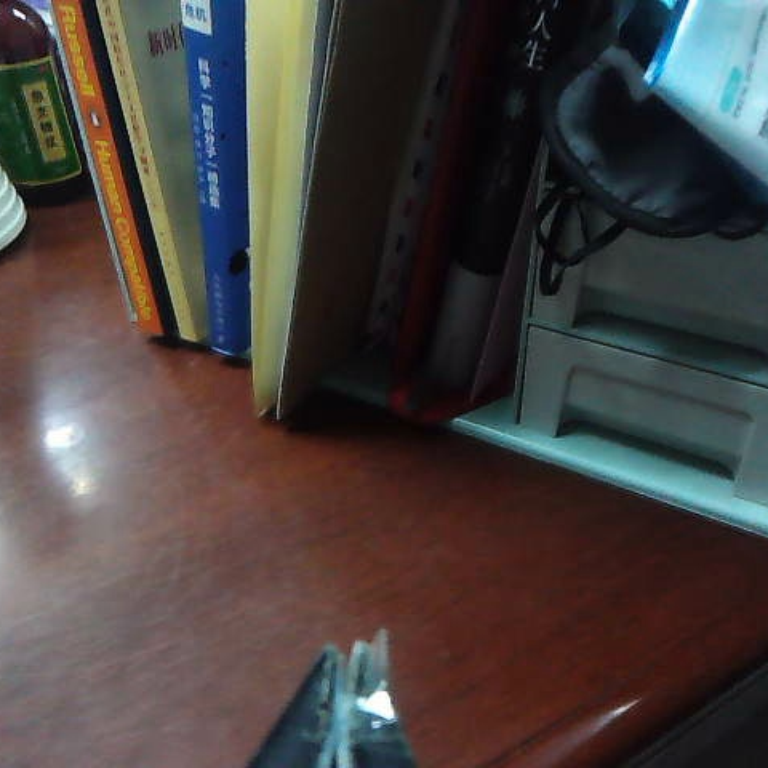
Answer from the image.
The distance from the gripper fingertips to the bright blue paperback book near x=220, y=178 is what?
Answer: Approx. 0.278 meters
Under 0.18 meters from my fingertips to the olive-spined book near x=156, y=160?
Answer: No
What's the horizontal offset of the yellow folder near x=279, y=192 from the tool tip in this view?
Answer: Left 0.044 meters
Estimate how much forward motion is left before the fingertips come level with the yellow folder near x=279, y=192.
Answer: Approx. 0.211 meters
